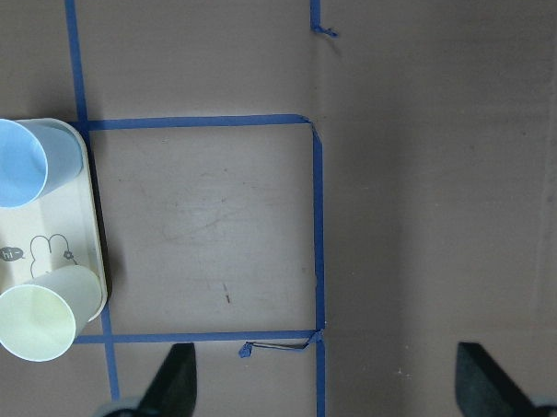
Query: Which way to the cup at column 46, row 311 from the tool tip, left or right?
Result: left
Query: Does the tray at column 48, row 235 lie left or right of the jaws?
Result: left
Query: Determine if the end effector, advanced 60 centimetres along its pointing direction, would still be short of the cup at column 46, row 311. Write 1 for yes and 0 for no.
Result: 0
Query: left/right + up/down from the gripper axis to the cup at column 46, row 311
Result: 28.0 centimetres to the left; 9.6 centimetres down
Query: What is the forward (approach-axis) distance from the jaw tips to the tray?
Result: 29.9 centimetres
